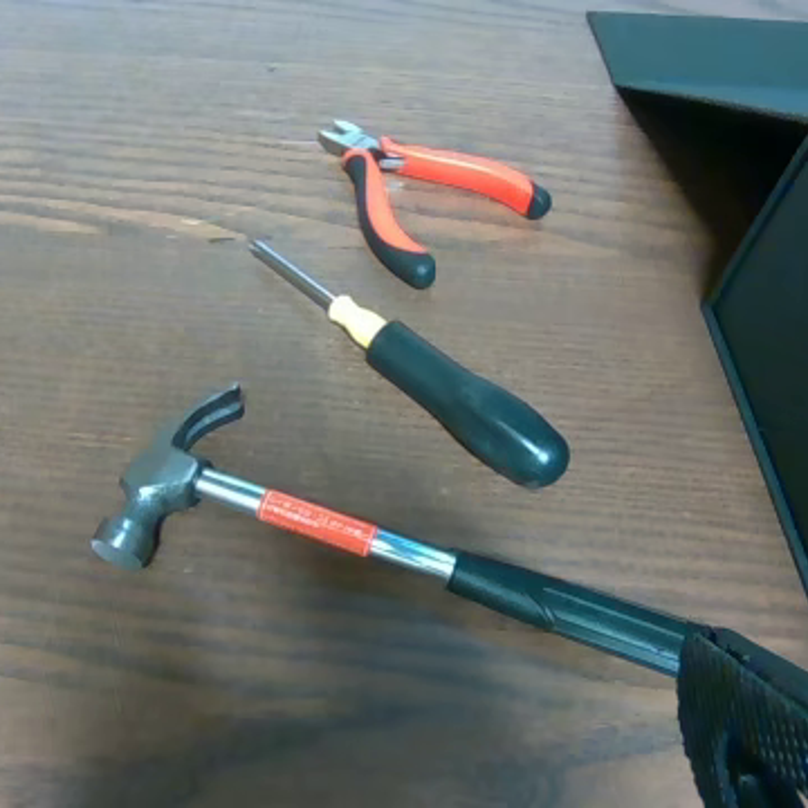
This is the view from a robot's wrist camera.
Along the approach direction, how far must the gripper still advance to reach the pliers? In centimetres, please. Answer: 26.8 centimetres
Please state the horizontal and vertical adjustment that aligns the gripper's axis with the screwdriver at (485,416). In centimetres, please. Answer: right by 4.9 centimetres, down by 3.2 centimetres
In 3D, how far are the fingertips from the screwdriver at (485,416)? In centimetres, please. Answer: 14.8 centimetres
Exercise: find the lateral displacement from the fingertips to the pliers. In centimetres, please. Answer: right by 1.9 centimetres
